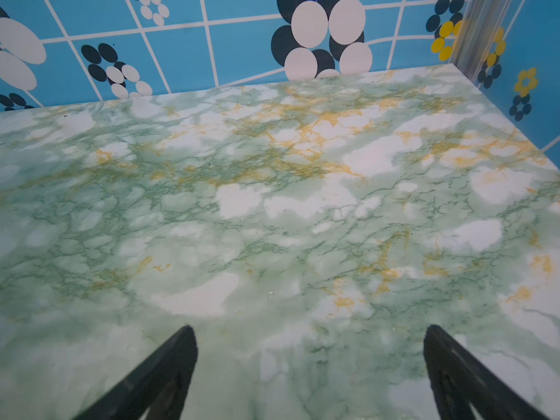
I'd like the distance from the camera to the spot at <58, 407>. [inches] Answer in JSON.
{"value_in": 6.0}
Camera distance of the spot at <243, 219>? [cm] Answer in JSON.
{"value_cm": 21.4}
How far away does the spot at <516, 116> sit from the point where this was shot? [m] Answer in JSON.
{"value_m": 0.294}
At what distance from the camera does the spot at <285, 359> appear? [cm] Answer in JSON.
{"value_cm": 14.5}
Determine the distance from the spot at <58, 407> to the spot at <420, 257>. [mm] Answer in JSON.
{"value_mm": 246}
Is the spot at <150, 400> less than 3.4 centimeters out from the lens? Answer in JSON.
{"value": false}
